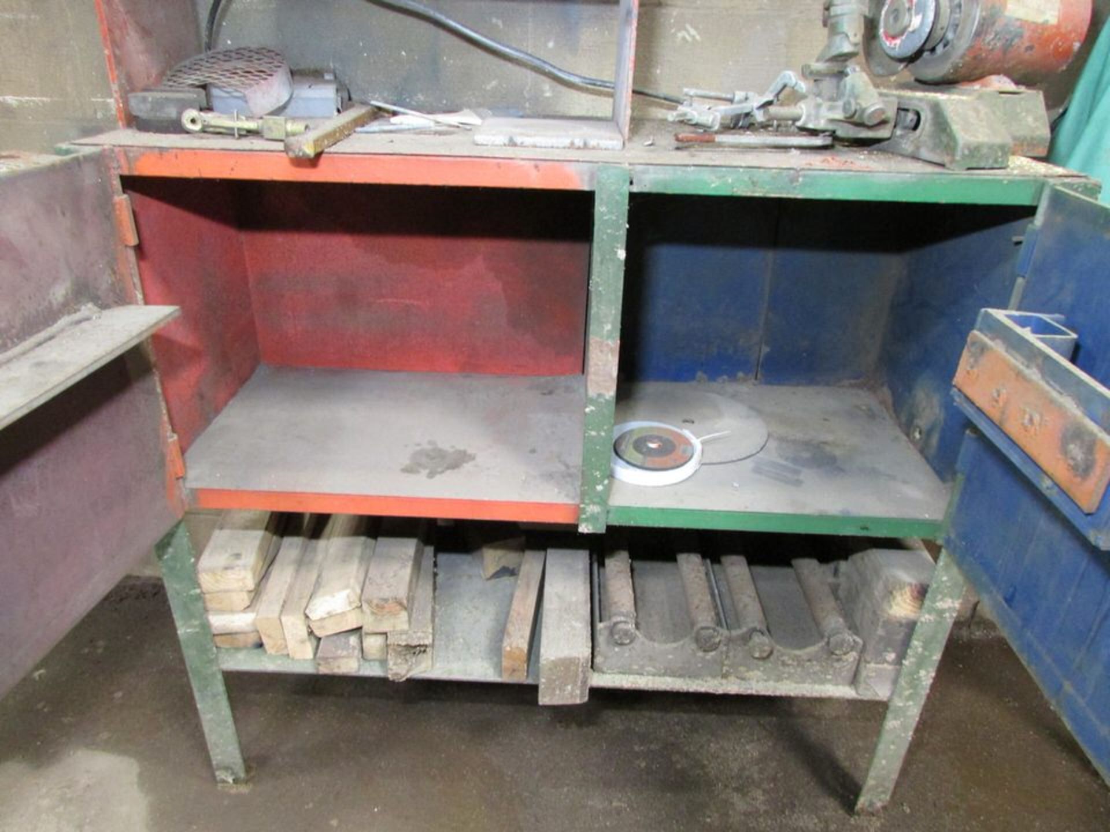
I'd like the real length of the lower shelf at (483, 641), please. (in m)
1.0
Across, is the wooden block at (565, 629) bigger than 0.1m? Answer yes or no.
no
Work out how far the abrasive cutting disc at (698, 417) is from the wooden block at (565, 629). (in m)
0.4
